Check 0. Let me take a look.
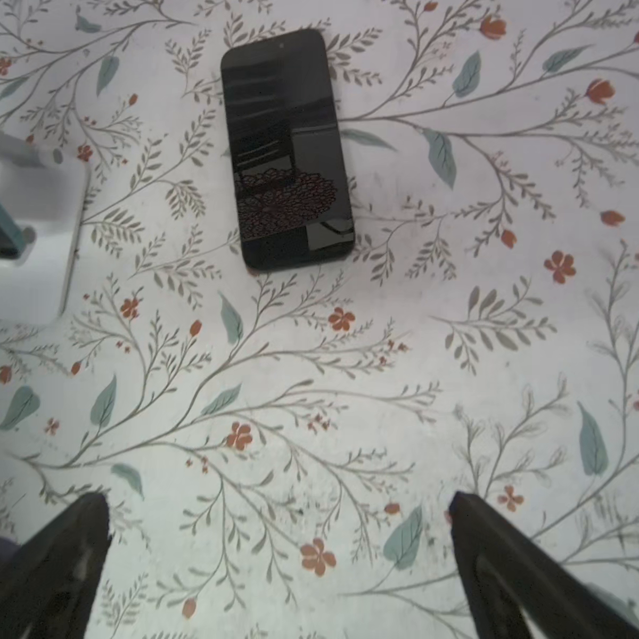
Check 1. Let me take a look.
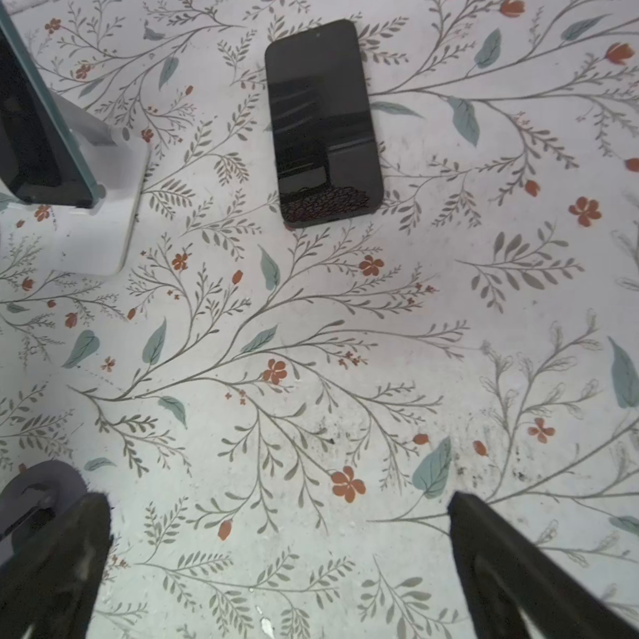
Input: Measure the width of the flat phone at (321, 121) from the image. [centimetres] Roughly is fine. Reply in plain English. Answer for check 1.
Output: The flat phone at (321, 121): about 7 cm.
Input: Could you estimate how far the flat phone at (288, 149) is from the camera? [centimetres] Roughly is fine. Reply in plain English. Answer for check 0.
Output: Its depth is about 23 cm.
